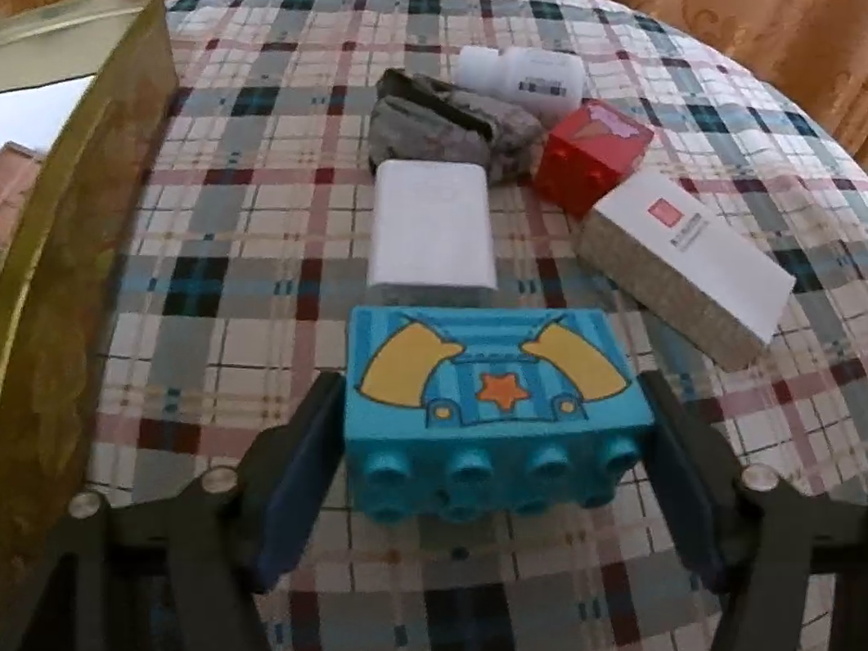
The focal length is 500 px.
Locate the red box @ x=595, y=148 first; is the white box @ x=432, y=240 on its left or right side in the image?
left
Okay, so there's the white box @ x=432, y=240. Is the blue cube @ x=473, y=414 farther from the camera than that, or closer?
closer
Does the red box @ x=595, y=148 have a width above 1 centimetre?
yes
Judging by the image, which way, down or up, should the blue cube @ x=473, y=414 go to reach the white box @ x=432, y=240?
up
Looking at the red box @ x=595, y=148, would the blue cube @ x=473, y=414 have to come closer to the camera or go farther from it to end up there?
farther
